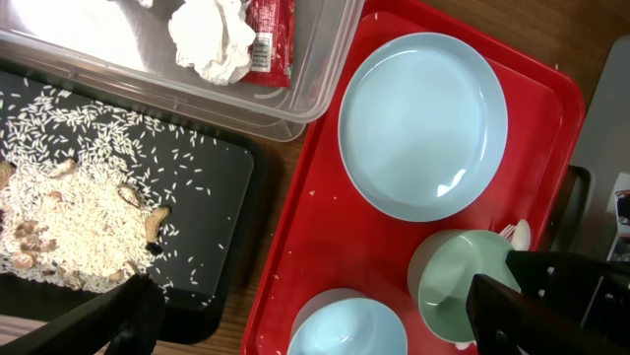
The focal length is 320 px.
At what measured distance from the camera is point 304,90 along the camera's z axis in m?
0.30

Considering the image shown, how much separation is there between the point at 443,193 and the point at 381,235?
3.22 inches

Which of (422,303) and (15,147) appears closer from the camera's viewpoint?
(15,147)

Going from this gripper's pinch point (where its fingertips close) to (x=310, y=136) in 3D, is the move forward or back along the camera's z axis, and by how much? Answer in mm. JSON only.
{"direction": "forward", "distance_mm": 208}

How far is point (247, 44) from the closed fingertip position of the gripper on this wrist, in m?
0.22

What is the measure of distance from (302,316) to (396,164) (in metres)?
0.18

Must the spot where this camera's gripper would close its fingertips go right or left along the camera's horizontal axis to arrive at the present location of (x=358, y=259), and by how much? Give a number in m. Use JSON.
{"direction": "right", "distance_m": 0.047}

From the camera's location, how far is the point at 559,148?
370 mm

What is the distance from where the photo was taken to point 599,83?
381mm

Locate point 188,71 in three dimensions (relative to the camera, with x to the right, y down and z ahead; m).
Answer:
(-0.111, -0.094, 0.279)

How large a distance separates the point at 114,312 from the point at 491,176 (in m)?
0.36

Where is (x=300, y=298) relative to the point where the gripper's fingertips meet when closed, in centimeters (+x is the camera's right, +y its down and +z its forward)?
(-1.4, 9.0, 23.5)

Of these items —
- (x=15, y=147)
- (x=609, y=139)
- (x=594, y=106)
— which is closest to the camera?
(x=15, y=147)

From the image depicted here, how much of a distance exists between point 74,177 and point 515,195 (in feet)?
1.49

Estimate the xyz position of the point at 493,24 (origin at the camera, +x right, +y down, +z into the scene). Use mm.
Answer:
(194, -168, 345)

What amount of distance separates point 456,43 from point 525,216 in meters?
0.22

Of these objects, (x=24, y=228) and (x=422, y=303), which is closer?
(x=24, y=228)

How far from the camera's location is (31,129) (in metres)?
0.26

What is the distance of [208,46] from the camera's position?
0.866 feet

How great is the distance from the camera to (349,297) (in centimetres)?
30.9

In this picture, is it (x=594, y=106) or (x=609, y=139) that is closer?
(x=609, y=139)

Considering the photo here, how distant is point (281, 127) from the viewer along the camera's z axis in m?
0.30

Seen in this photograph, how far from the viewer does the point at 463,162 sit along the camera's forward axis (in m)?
0.35

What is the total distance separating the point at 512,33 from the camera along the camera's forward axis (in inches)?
13.80

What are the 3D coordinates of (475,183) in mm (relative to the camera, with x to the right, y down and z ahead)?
(175, 6, 347)

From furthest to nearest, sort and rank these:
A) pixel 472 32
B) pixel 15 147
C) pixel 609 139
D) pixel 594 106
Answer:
pixel 594 106 > pixel 609 139 > pixel 472 32 > pixel 15 147

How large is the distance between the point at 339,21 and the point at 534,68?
22.4 cm
